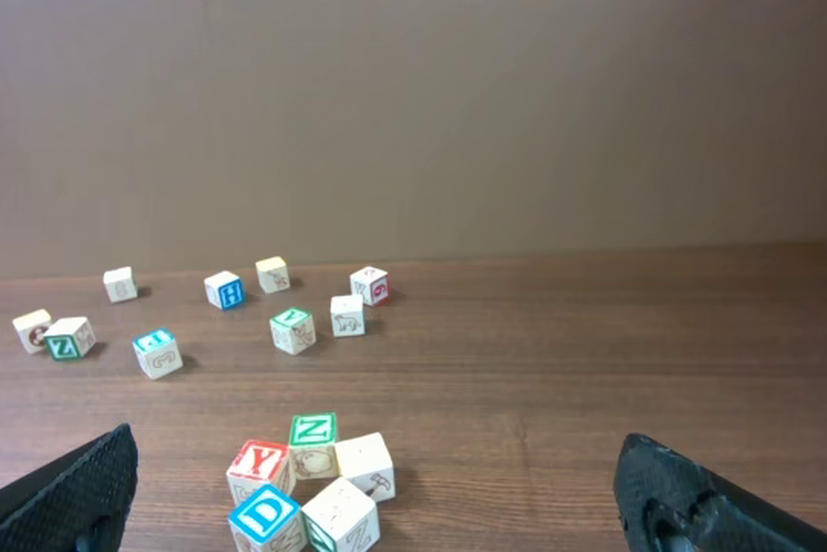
How far ahead of the fingertips is the blue-print cube at (267, 519), measured along the gripper's pointing direction?
11.8 centimetres
Along the gripper's pointing direction, would the pale wooden cube at (342, 511) lie beyond a 5.2 centimetres advance?
yep
What's the left-right and up-down distance between where the gripper is pointing and the blue-print cube at (267, 519)?
left by 6.0 centimetres, down by 16.2 centimetres
Is the target, the pale wooden cube at (342, 511), left or right of where the fingers are?
left
